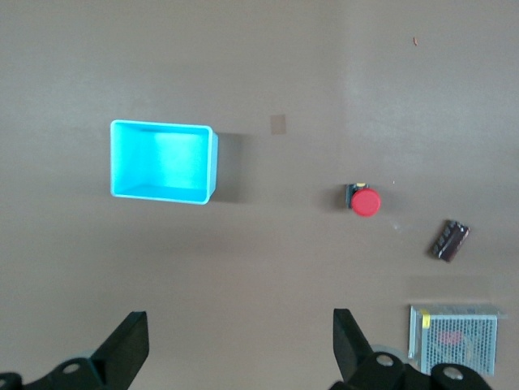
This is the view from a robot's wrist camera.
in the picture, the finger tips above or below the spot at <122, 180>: below
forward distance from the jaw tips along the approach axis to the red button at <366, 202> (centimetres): 26.0
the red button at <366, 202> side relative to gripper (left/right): right
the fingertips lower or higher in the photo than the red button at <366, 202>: lower
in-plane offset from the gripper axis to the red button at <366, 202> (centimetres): 15.0 right / 3.4 up
